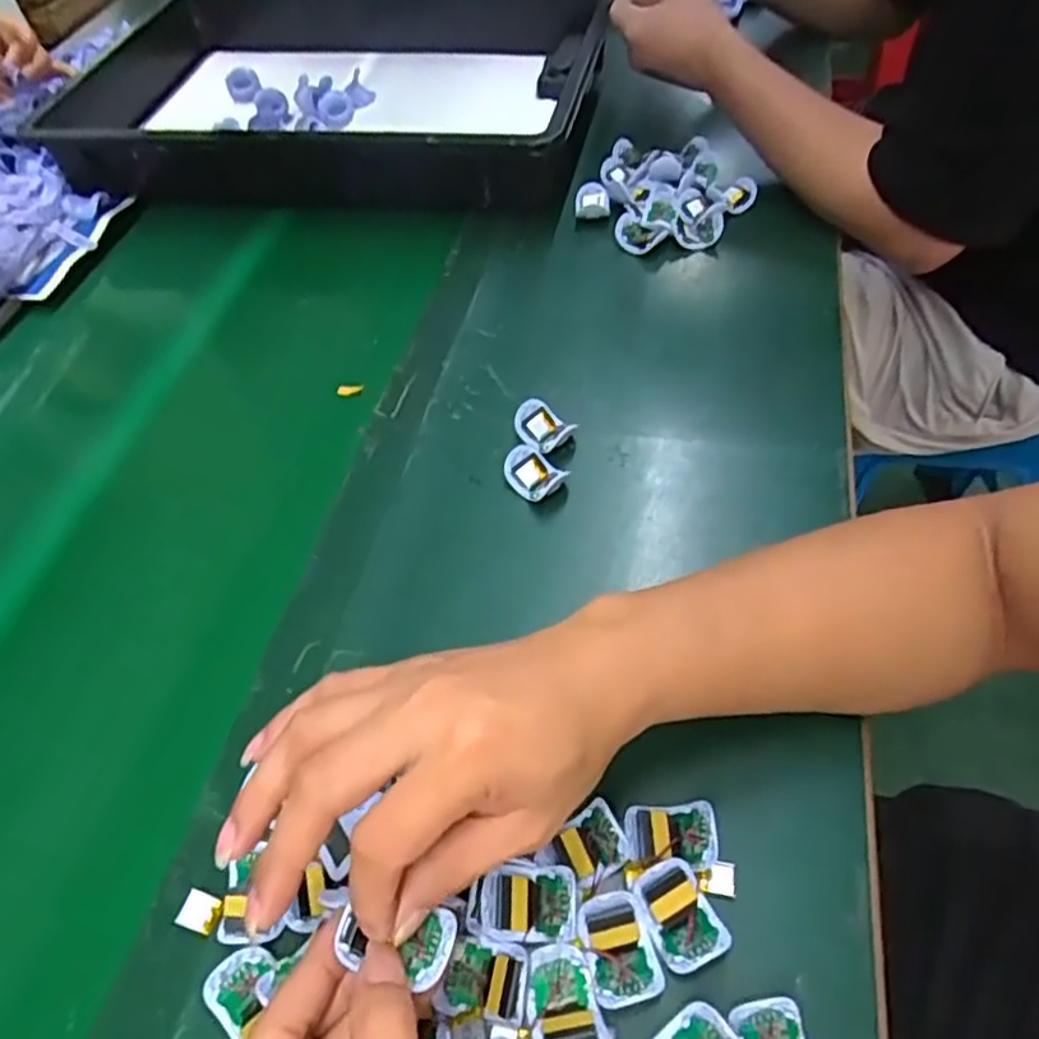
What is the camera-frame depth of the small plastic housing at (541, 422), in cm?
52.2
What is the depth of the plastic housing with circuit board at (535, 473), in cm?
49.9
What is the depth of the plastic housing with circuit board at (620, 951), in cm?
32.6
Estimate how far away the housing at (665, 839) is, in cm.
35.3
